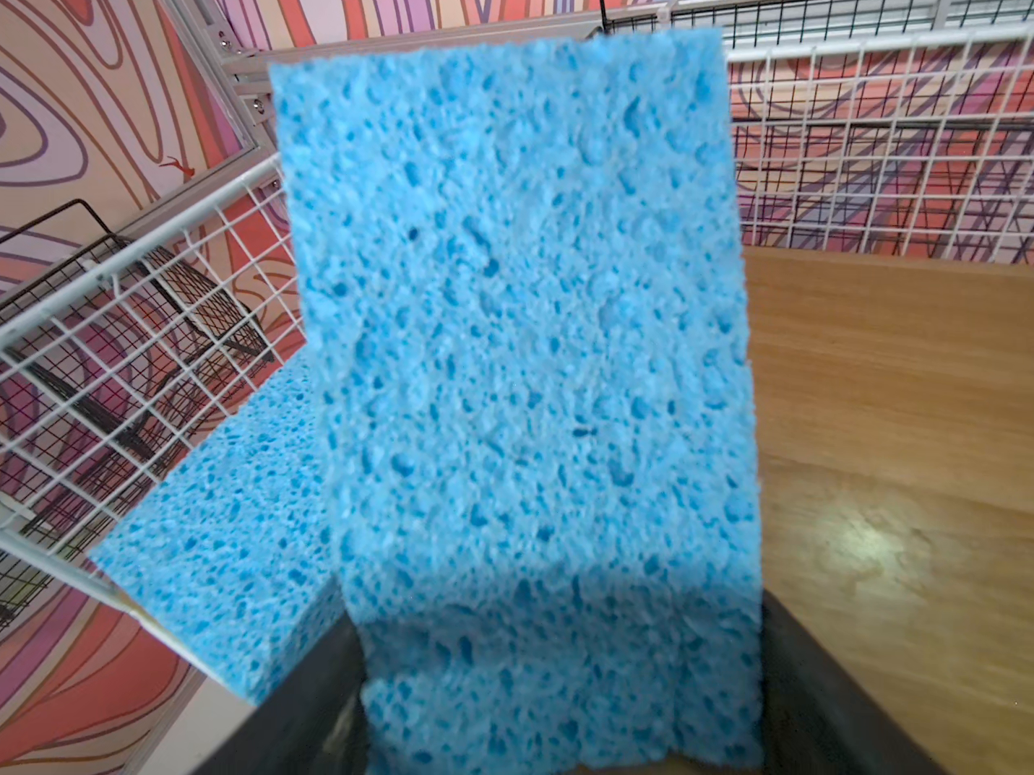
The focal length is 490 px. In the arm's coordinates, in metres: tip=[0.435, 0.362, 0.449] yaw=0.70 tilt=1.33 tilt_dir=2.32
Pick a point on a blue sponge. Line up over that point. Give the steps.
Blue sponge: pixel (527, 358)
Spot straight below the gripper: (550, 616)
Error right in the picture ≈ 0.008 m, ignoring height (the point only appears left of the landing spot because of the viewpoint)
Error up in the picture ≈ 0.011 m
Picture right, in the arm's axes = (cos(yaw), sin(yaw)) = (cos(0.70), sin(0.70)) = (0.765, 0.644)
Picture up, in the arm's axes = (-sin(yaw), cos(yaw)) = (-0.644, 0.765)
Move = error right * picture right + error up * picture up = 0.008 * (0.765, 0.644) + 0.011 * (-0.644, 0.765) = (-0.001, 0.014) m
Target = tip + move = (0.435, 0.362) + (-0.001, 0.014) = (0.434, 0.376) m
Length of the move = sqrt((-0.001)^2 + 0.014^2) = 0.014 m
Lined up already (within 0.02 m)? 0.014 < 0.02, so yes
